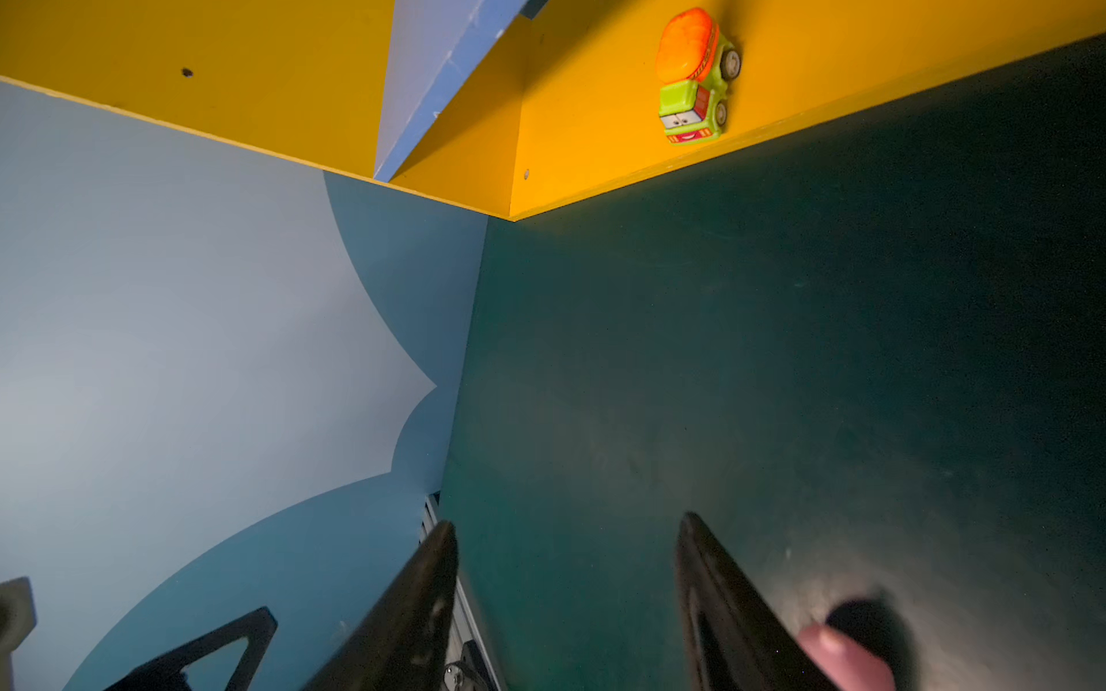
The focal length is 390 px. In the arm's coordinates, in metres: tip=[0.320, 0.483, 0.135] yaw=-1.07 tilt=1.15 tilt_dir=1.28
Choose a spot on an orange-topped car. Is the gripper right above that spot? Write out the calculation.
Orange-topped car: at (697, 56)
Where the gripper would land: (805, 501)
Gap right in the image: about -0.001 m
Gap up in the image: about 0.184 m
Image right, in the arm's axes = (cos(yaw), sin(yaw)) = (cos(-1.07), sin(-1.07)) = (0.480, -0.877)
Image up, in the arm's axes = (-sin(yaw), cos(yaw)) = (0.877, 0.480)
Move = gap right * image right + gap up * image up = -0.001 * (0.480, -0.877) + 0.184 * (0.877, 0.480) = (0.161, 0.089) m
Target = tip + move = (0.320, 0.483) + (0.161, 0.089) = (0.481, 0.572) m
Distance to move = sqrt(0.161^2 + 0.089^2) = 0.184 m
Lined up (within 0.02 m)? 0.184 >= 0.02, so no
